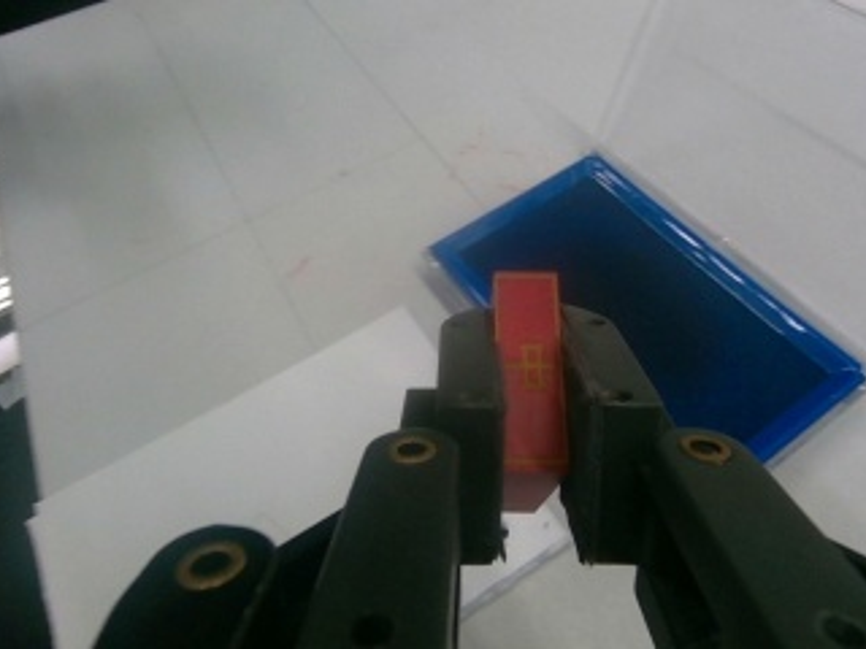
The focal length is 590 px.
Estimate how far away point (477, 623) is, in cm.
17.0
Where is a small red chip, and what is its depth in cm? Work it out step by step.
Position in the image: (529, 323)
Opposite edges: (524, 275), (537, 507)
Span in the image = sqrt((537 - 524)**2 + (507 - 275)**2) = 232 px
Real span ~ 3.9 cm
Distance from the camera = focal length * real span / span in the image = 590 * 3.9 / 232 = 9.9 cm
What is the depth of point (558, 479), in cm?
8.7
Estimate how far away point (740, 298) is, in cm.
20.2
